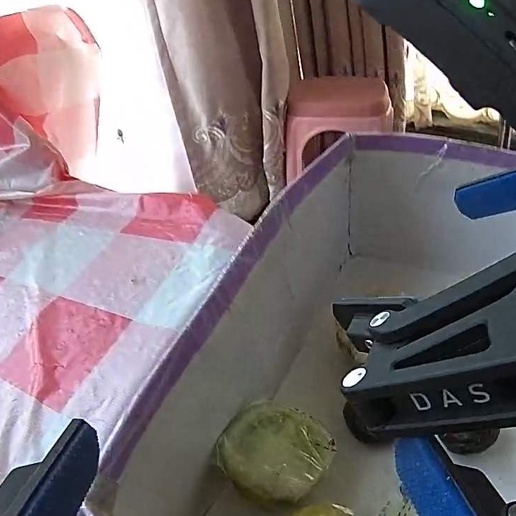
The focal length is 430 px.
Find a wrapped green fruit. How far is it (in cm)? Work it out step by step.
Pixel: (273, 454)
Edge pixels: (233, 417), (315, 486)
Size in the image = sqrt((315 - 233)^2 + (486 - 417)^2) = 107 px
Physical size: about 5.9 cm
Distance = focal length * physical size / size in the image = 430 * 5.9 / 107 = 23.7 cm
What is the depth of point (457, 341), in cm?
9.2
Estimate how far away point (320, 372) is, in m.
0.297
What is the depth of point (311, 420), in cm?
24.0
